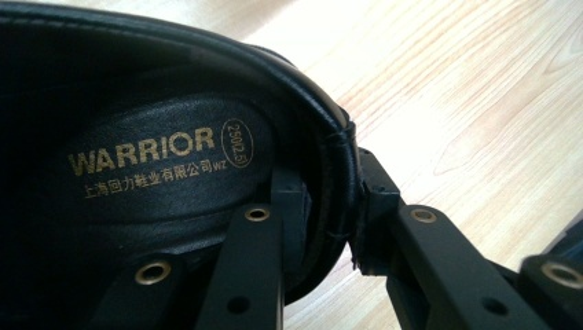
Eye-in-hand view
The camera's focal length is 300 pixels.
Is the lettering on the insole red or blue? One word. Gold
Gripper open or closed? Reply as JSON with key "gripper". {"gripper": "closed"}
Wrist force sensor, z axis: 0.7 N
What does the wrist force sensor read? 0.7 N on the z axis
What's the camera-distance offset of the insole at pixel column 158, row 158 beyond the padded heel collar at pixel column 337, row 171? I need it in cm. 4.3
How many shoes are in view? There is one shoe in view.
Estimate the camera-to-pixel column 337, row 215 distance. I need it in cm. 8.5
